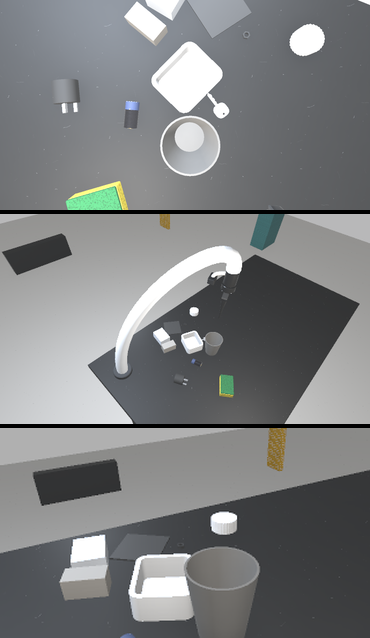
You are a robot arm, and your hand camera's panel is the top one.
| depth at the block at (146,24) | 16 inches. |
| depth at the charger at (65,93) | 16 inches. |
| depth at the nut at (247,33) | 18 inches. |
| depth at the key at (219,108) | 18 inches. |
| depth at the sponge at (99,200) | 16 inches. |
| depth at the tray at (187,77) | 18 inches. |
